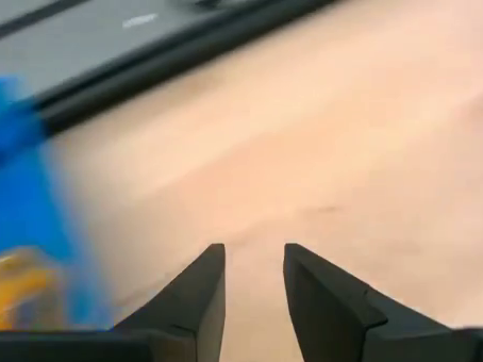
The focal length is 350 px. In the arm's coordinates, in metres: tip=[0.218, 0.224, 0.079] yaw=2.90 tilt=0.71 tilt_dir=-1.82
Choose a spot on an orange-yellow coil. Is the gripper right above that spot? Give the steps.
Orange-yellow coil: pixel (1, 288)
Going straight down, the gripper lands at: (237, 284)
Gap right in the picture ≈ -0.113 m
Gap up in the picture ≈ -0.005 m
Picture right, in the arm's axes = (cos(yaw), sin(yaw)) = (cos(2.90), sin(2.90)) = (-0.971, 0.239)
Picture up, in the arm's axes = (-sin(yaw), cos(yaw)) = (-0.239, -0.971)
Move = gap right * picture right + gap up * picture up = -0.113 * (-0.971, 0.239) + (-0.005) * (-0.239, -0.971) = (0.111, -0.022) m
Target = tip + move = (0.218, 0.224) + (0.111, -0.022) = (0.329, 0.202) m
Distance to move = sqrt(0.111^2 + (-0.022)^2) = 0.113 m
Lined up (within 0.02 m)? 0.113 >= 0.02, so no
